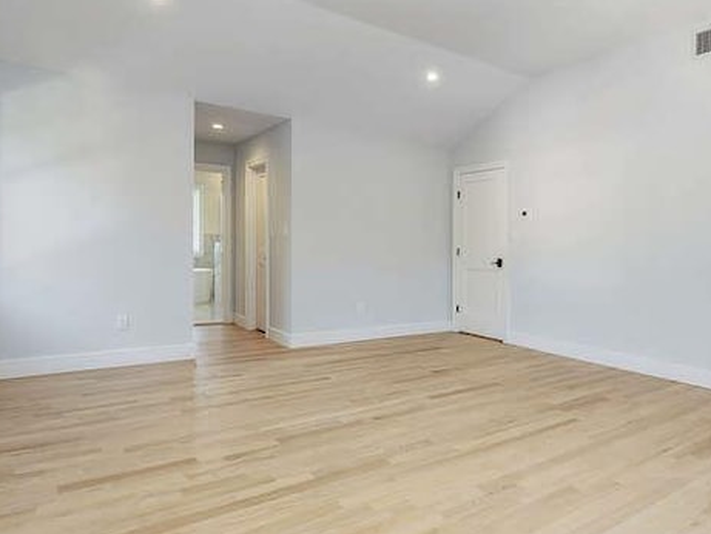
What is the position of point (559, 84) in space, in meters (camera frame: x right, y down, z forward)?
(2.06, -1.85, 4.88)

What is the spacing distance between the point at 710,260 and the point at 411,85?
3.18 m

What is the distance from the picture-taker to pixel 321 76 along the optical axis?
15.6 ft

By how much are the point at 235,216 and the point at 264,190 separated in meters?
0.93

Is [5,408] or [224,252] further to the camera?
[224,252]

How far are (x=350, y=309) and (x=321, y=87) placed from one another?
2384 millimetres

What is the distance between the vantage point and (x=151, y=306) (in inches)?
187

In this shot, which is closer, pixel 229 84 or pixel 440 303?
pixel 229 84

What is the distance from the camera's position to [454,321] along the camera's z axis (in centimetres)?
637

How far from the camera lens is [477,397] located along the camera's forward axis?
3493mm

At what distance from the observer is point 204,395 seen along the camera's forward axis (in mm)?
3665

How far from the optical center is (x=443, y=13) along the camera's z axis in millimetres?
3839

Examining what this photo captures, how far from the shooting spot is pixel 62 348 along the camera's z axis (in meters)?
4.41

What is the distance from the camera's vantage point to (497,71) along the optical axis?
5.00 m

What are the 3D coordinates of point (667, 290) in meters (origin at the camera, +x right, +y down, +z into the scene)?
(2.62, 0.20, 3.95)

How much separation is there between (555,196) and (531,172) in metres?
0.44

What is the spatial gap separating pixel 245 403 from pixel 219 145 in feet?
14.6

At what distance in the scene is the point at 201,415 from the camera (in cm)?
322

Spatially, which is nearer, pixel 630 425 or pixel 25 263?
pixel 630 425

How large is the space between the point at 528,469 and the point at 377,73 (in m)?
3.84

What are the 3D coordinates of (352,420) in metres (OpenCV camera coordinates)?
(-0.01, 0.94, 3.08)

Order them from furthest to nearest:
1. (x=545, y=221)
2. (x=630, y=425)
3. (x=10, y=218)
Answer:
(x=545, y=221)
(x=10, y=218)
(x=630, y=425)

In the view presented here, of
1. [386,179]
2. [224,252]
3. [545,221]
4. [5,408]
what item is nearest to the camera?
[5,408]
